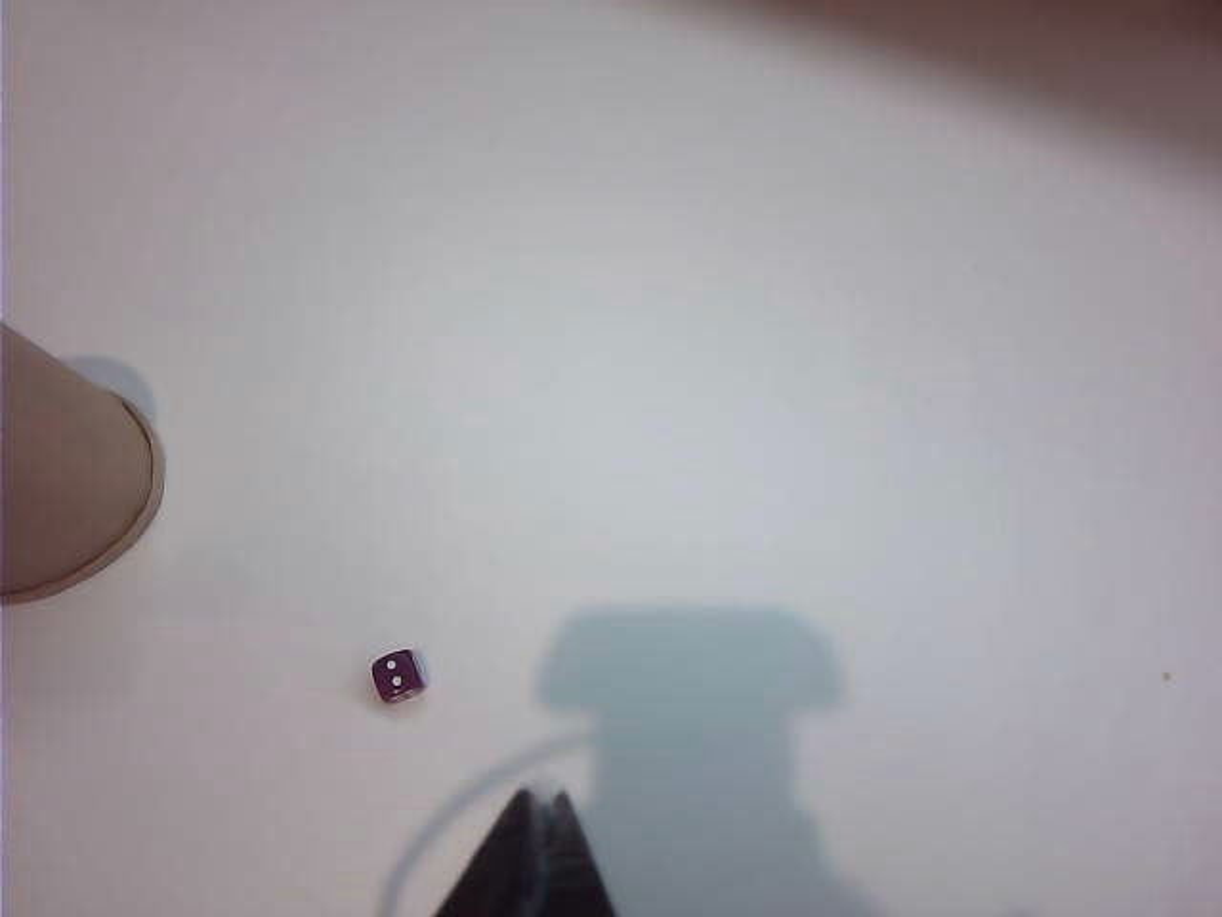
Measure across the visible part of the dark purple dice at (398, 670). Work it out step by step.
Physical span ≈ 1.3 cm
Edges: (393, 654), (407, 698)
Span in pixels = √((407 − 393)² + (698 − 654)²) = 46 px
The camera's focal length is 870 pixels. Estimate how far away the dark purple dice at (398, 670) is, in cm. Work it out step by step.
Depth = focal length × physical span ÷ span in pixels = 870 × 1.3 ÷ 46 = 24.6 cm
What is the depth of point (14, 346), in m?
0.225
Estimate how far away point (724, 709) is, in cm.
26.4
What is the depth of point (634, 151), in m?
0.348
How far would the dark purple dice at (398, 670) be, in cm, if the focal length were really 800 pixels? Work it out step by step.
Depth = focal length × physical span ÷ span in pixels = 800 × 1.3 ÷ 46 = 22.6 cm
